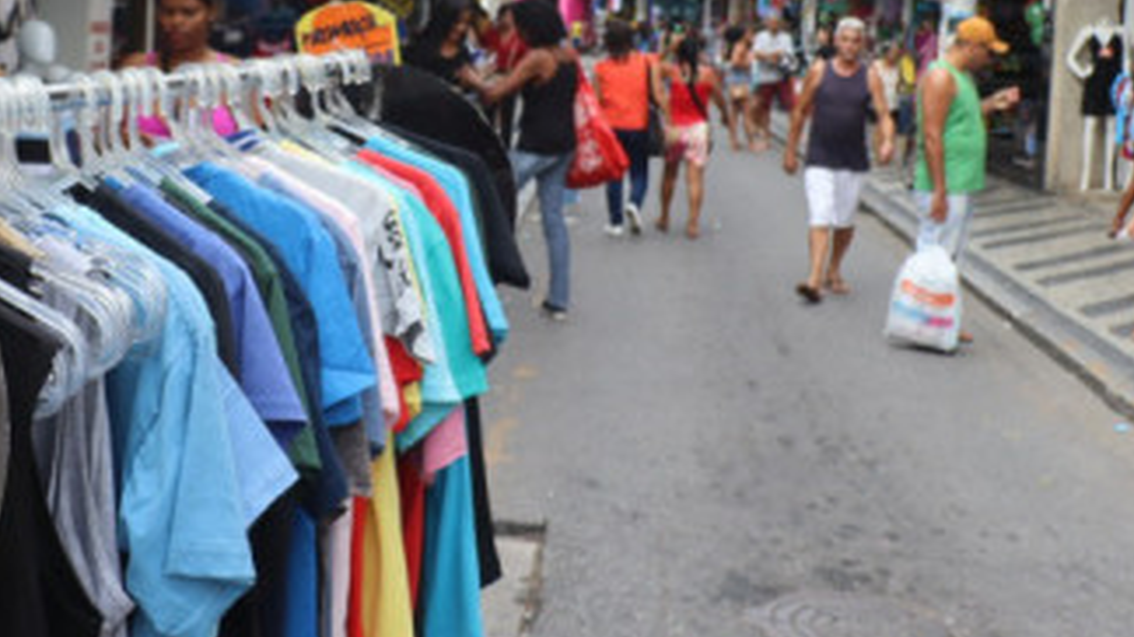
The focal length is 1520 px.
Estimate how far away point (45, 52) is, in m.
7.293
